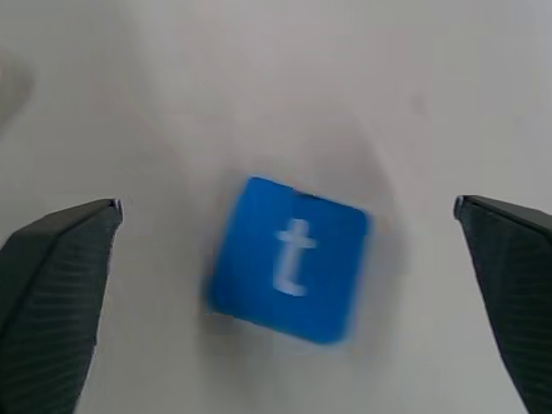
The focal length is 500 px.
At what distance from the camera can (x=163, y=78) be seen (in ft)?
0.474

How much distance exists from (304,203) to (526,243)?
0.191 feet

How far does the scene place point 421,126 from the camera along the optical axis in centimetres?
14.4

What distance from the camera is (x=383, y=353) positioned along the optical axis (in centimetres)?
11.5

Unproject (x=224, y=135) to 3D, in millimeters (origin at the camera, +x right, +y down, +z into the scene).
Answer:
(-15, -20, 138)

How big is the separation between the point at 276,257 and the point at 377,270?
2.6cm

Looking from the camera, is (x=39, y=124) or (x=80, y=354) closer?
(x=80, y=354)

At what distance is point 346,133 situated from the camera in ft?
0.463

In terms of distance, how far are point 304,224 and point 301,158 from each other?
22 millimetres

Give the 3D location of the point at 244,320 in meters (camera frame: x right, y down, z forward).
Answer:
(-0.007, 0.026, 0.116)

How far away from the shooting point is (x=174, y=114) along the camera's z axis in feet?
0.458

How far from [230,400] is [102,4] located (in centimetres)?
12.4

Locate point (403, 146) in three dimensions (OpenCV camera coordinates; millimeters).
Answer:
(36, -17, 141)

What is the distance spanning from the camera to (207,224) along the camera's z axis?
126 mm

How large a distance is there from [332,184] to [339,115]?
23 millimetres

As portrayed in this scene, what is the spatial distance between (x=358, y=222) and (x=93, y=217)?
0.215 ft

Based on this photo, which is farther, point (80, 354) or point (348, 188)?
point (348, 188)

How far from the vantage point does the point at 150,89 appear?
0.468 ft

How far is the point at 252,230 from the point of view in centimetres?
12.3

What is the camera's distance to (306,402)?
0.110 metres

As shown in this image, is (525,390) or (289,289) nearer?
(525,390)
